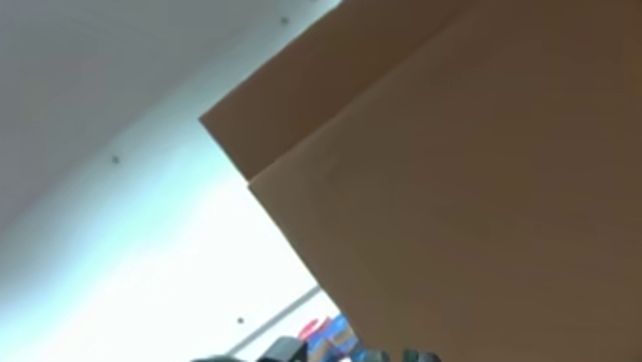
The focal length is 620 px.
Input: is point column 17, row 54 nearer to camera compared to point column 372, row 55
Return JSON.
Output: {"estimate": false}
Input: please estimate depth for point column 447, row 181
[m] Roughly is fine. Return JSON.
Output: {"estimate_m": 1.0}
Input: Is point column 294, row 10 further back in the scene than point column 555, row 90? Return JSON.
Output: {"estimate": true}
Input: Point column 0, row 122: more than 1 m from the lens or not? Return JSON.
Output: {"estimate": true}
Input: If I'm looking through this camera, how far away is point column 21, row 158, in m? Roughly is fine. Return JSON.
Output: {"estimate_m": 2.6}
